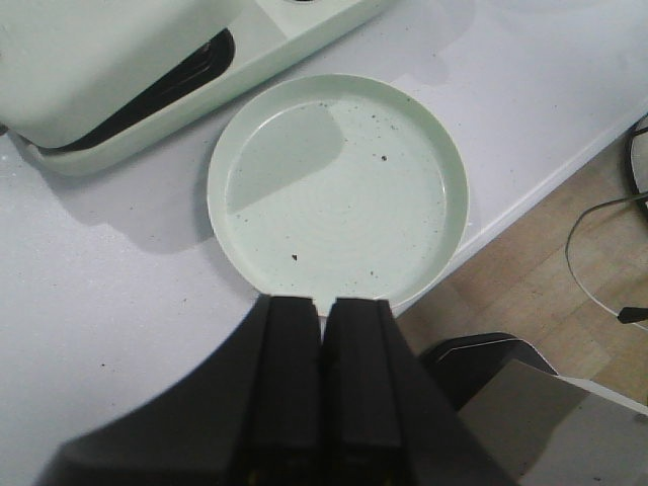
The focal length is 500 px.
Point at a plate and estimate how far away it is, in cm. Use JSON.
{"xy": [338, 186], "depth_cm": 36.5}
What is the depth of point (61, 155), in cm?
30.2
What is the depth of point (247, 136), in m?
0.368
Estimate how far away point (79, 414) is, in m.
0.309
